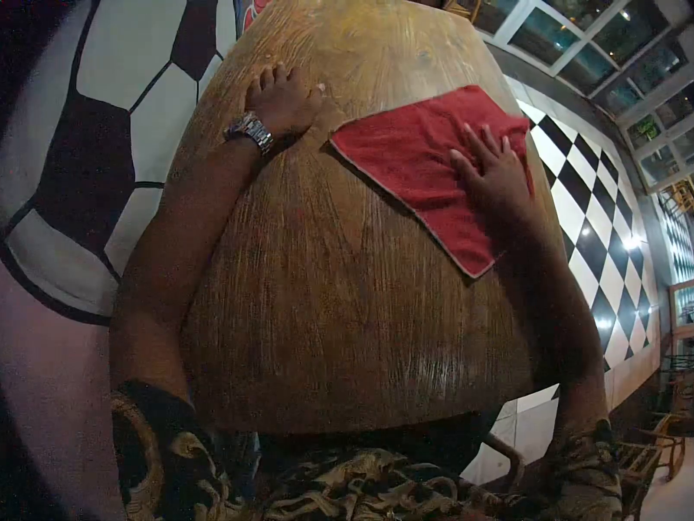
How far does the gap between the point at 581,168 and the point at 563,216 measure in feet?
2.492

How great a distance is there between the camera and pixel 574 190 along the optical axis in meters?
1.370

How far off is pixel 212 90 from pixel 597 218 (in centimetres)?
234.2

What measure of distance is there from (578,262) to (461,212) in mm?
1582

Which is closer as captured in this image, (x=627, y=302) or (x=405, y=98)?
(x=405, y=98)

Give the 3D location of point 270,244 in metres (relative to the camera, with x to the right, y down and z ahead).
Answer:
(-0.088, -0.019, 0.299)

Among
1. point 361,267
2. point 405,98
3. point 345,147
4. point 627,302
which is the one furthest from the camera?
point 627,302

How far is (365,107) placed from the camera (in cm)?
36.3

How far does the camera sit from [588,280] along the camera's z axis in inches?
46.88

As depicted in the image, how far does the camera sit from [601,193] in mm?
1459

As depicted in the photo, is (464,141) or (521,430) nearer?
(464,141)

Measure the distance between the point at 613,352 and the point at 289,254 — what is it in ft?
6.887

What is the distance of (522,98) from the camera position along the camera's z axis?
1648mm

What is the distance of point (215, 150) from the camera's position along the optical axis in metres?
0.307

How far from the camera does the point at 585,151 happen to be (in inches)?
62.48

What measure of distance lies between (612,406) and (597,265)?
1055 mm

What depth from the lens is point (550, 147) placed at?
1.449 meters

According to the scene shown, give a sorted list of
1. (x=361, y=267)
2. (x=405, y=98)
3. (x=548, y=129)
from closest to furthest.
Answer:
(x=361, y=267)
(x=405, y=98)
(x=548, y=129)

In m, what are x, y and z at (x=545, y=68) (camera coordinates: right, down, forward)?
(2.304, -2.459, 1.944)

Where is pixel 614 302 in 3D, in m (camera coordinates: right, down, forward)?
(1.914, 0.306, 1.173)

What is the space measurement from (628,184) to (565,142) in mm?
1179

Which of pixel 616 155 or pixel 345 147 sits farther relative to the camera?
pixel 616 155

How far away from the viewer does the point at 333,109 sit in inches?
14.03
